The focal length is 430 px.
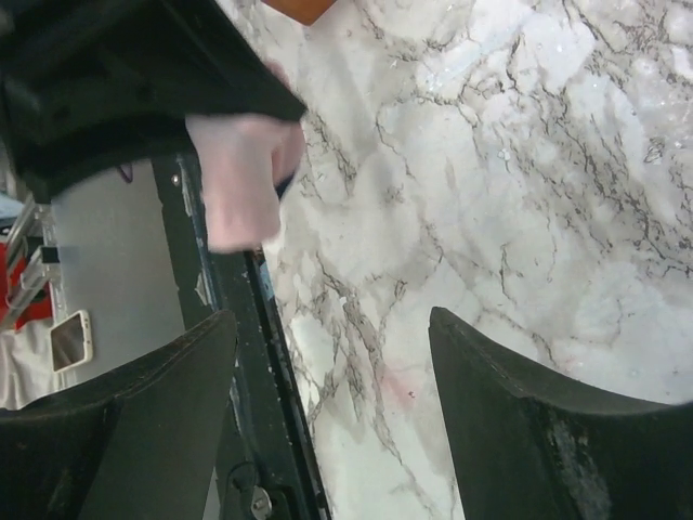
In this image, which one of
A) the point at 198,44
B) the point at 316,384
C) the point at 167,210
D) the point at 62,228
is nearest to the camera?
the point at 198,44

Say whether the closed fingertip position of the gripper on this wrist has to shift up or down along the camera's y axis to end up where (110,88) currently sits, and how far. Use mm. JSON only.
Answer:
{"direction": "up", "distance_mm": 83}

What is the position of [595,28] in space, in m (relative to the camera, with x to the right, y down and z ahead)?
(0.119, -0.113, 0.203)

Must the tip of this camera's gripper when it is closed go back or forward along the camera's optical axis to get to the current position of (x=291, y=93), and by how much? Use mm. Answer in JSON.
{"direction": "forward", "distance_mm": 64}

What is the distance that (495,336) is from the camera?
237mm

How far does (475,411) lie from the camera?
0.304 feet

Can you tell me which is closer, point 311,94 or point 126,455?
point 126,455

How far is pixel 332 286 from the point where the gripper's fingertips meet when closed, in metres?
0.169

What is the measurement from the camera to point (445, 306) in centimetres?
25.7

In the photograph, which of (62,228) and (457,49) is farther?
(62,228)

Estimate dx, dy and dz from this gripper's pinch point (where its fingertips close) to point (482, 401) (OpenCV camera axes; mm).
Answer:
(34, 9, -61)

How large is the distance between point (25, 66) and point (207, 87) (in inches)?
2.62

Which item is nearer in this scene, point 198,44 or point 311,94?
point 198,44

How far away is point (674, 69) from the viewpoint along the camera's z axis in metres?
0.183

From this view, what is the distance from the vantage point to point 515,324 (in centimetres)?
22.9

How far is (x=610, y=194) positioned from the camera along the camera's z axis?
0.655 ft

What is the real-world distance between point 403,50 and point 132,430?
27.1 cm

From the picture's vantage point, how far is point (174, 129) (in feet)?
0.663

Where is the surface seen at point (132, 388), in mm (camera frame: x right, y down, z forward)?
(-42, 24, 81)

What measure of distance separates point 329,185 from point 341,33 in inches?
4.39

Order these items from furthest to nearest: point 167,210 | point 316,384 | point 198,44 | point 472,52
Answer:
point 167,210, point 316,384, point 472,52, point 198,44

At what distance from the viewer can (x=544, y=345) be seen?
220 mm

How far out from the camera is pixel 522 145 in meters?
0.226

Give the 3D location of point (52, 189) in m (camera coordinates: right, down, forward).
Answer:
(-0.125, -0.031, 0.176)

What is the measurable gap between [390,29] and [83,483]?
0.296 metres

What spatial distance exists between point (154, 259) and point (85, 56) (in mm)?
385
